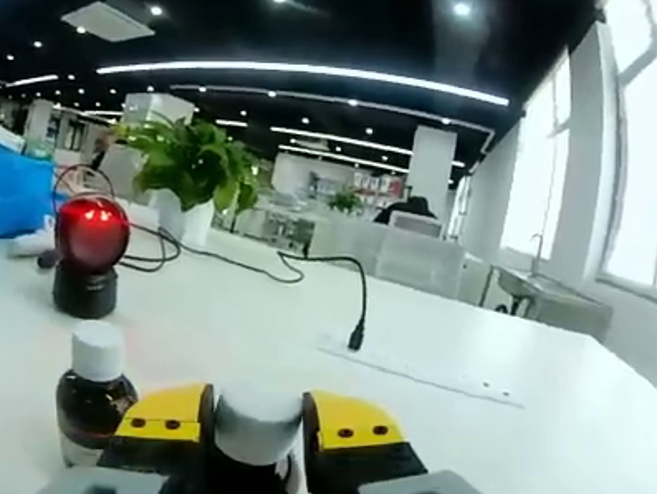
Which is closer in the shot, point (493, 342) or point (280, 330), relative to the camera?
point (280, 330)

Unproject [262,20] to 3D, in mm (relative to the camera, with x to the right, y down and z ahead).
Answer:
(-618, -2372, 3073)

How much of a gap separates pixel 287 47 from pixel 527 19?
2661 mm

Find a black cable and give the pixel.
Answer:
[356,335]

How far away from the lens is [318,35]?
3.254 metres

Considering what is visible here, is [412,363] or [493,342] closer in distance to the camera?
[412,363]

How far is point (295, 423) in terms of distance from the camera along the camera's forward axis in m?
0.102

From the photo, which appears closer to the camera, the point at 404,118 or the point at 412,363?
the point at 412,363

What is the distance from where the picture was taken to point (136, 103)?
3.939m

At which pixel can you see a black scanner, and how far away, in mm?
(88,256), 301 mm

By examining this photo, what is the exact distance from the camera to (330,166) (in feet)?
16.744

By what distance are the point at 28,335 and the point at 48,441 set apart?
147 mm

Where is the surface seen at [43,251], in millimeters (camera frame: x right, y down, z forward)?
(-428, 15, 403)

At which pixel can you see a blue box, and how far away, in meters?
(7,189), 0.393 meters

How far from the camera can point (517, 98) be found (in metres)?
3.566

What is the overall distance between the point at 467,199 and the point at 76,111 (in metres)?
6.561

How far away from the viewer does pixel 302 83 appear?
4488mm

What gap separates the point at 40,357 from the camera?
216 mm

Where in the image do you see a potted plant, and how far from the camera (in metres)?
(191, 169), 0.733 metres

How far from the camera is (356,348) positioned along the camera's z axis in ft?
1.514

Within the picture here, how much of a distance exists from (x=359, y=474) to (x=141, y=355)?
303 millimetres
